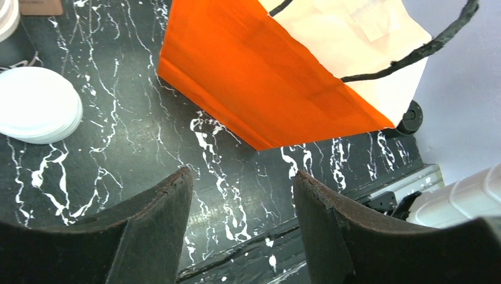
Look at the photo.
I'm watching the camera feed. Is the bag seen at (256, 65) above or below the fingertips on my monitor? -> The bag seen at (256, 65) appears above the fingertips in the 2D image.
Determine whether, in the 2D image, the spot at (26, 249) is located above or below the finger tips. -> In the 2D image, the spot at (26, 249) is below the finger tips.
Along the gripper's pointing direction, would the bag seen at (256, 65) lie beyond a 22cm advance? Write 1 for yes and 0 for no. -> 0
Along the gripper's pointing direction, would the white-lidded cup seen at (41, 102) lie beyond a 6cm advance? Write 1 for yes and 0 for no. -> 1
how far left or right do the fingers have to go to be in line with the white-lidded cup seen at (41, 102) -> I'd say 0.236m left.
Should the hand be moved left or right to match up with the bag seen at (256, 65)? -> Easy: right.
